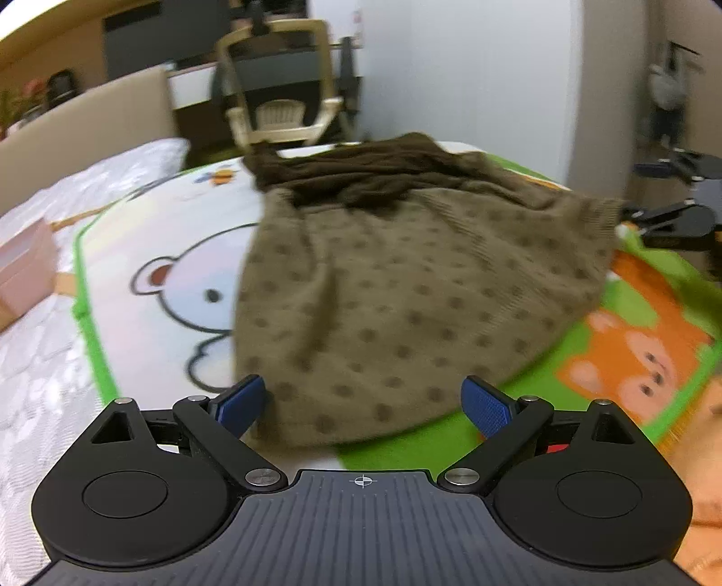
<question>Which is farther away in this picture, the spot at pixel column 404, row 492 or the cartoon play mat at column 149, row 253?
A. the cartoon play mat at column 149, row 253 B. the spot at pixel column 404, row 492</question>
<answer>A. the cartoon play mat at column 149, row 253</answer>
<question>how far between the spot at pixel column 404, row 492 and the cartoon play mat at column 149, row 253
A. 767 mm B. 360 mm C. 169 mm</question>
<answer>B. 360 mm</answer>
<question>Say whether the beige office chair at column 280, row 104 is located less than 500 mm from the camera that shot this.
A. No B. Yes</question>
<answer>A. No</answer>
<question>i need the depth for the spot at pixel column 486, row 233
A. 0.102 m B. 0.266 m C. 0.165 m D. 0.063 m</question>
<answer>B. 0.266 m</answer>
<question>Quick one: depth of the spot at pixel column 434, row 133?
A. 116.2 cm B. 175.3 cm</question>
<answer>A. 116.2 cm</answer>
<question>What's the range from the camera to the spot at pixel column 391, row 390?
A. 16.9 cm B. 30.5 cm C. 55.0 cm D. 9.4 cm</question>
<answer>A. 16.9 cm</answer>
